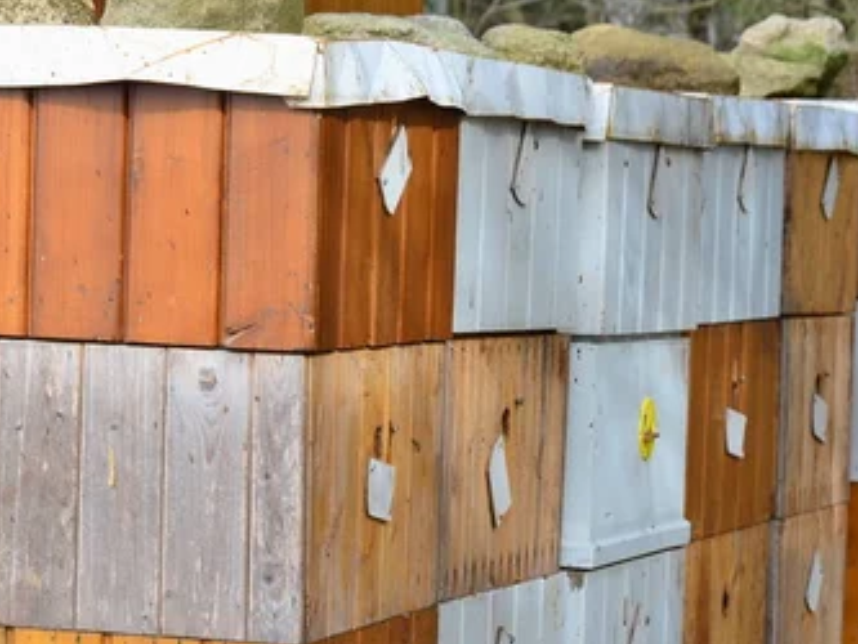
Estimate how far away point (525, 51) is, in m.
5.96
